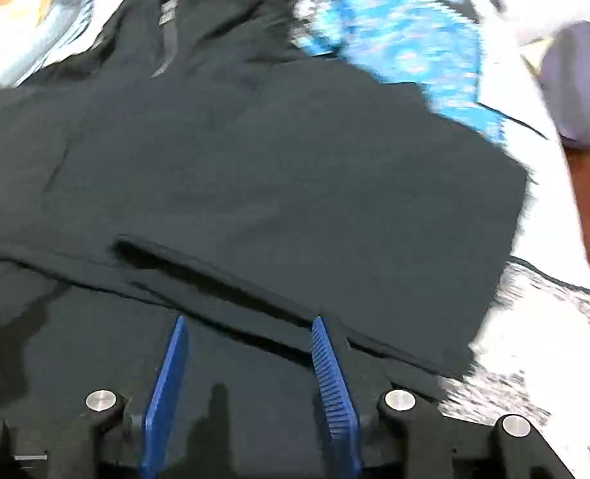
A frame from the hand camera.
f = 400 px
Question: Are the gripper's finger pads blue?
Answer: Yes, they're blue.

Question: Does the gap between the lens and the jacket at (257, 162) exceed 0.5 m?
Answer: Nope

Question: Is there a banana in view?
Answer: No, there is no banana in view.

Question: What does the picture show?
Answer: A gripper with two ridged pads is held over a dark garment spread out on a surface, with patterned white and blue fabric behind it.

